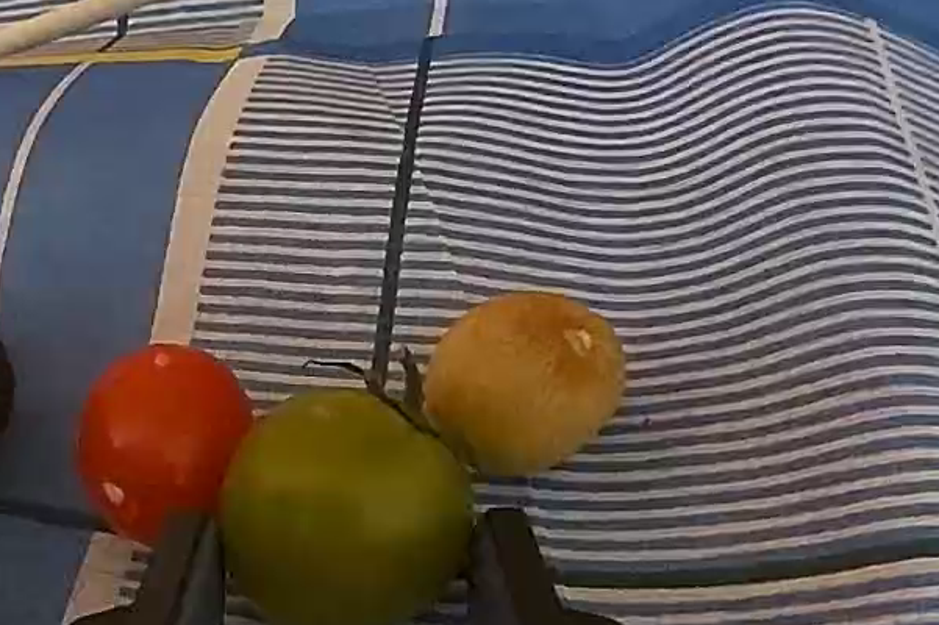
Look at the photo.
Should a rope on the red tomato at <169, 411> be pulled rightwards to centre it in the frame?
yes

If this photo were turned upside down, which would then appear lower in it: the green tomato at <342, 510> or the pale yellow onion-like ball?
the pale yellow onion-like ball

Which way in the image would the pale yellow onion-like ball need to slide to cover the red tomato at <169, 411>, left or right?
left

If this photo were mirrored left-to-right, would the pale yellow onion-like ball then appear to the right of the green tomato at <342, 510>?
no

